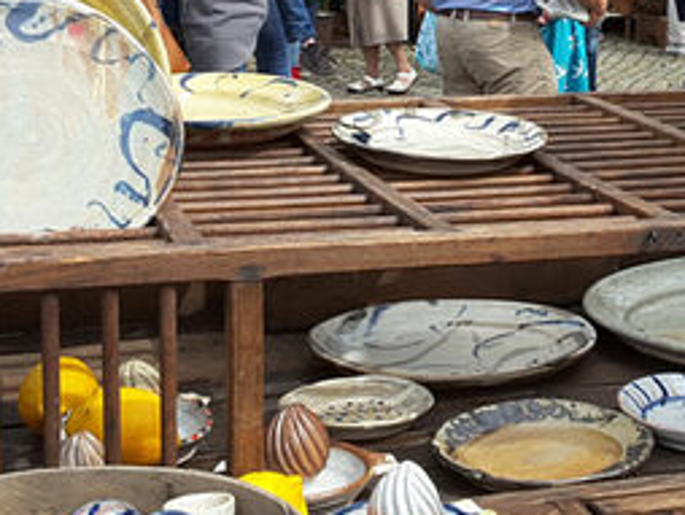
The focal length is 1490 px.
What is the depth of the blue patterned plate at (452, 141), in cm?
261.6
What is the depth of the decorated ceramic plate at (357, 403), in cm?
244.3
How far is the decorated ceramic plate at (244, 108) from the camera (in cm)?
268.8
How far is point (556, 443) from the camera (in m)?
2.35
